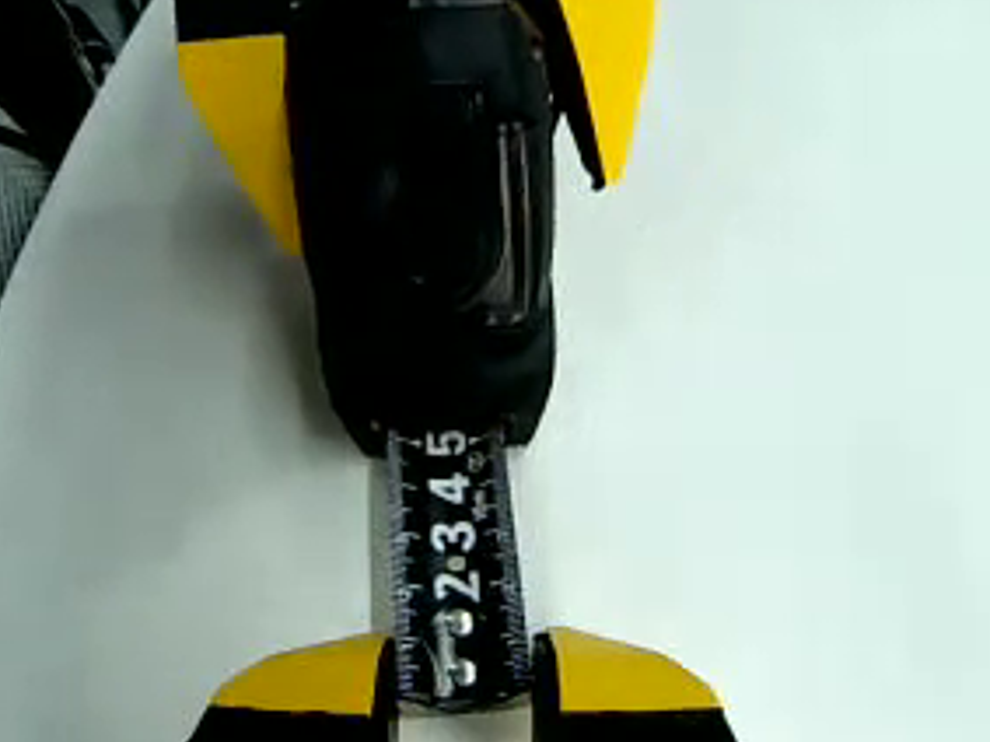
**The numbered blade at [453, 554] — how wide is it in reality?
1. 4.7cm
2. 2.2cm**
2

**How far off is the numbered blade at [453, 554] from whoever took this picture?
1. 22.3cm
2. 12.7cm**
2

